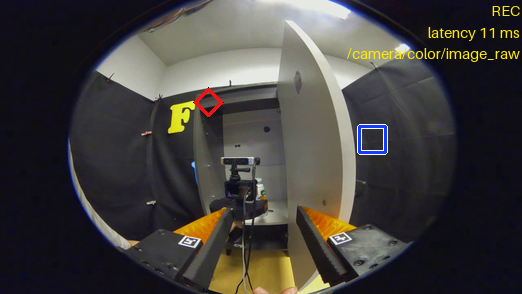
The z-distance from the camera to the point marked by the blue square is 69.6 centimetres.
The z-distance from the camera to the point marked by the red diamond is 48.1 centimetres.
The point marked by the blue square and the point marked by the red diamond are 106.0 centimetres apart.
